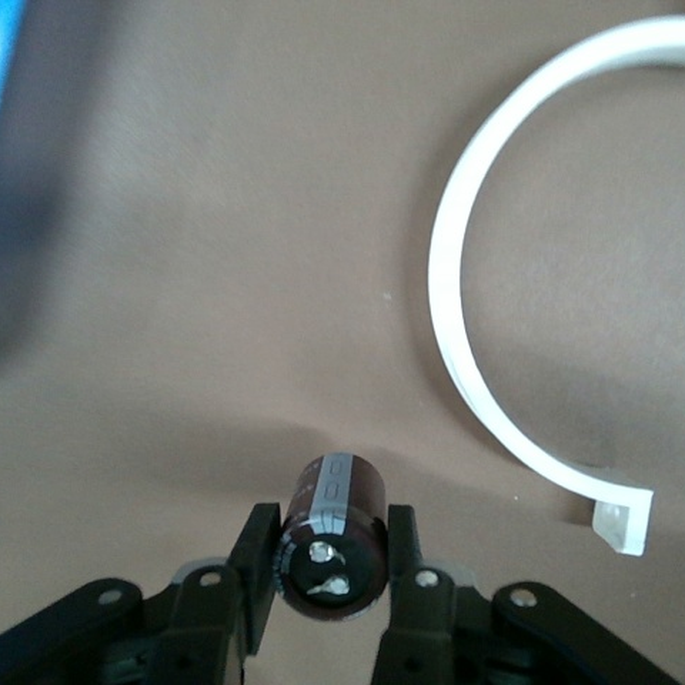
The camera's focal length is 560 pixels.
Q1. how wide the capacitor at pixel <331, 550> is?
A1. Side to side, the width of the capacitor at pixel <331, 550> is about 3 centimeters.

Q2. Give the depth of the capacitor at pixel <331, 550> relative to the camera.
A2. The capacitor at pixel <331, 550> has a depth from the camera of 14 centimeters.

